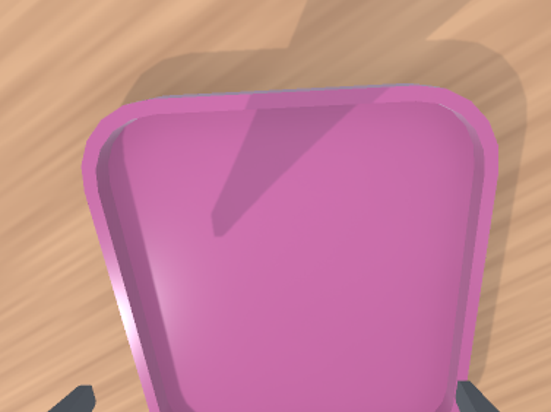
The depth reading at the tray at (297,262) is 12.2 centimetres.
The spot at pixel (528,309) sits 12.5 centimetres from the camera.
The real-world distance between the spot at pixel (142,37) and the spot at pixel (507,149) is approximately 10.7 centimetres.
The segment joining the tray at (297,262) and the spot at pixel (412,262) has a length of 3.8 centimetres.
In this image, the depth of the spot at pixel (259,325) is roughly 13.2 centimetres.
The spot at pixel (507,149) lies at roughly 10.7 centimetres from the camera.
